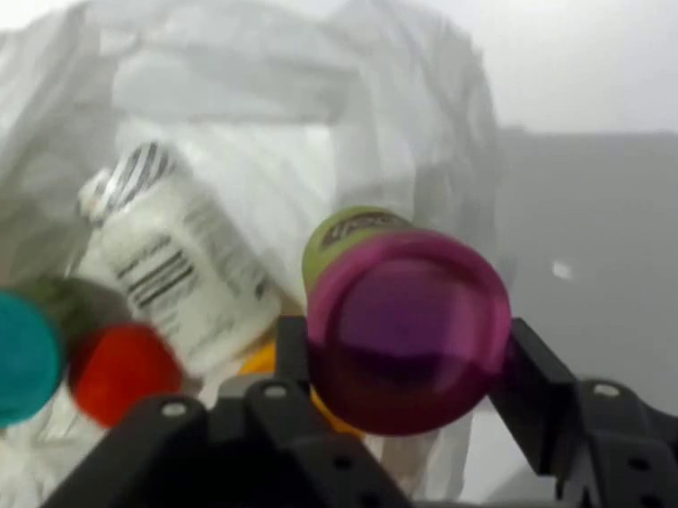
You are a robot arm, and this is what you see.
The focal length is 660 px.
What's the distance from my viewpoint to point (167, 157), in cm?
24.9 cm
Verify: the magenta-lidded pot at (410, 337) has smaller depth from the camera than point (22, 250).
Yep
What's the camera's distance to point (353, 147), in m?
0.266 m
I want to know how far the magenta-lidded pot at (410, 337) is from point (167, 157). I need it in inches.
5.4 in
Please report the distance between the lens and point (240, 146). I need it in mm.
266 mm
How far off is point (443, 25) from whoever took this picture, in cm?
26.9 cm
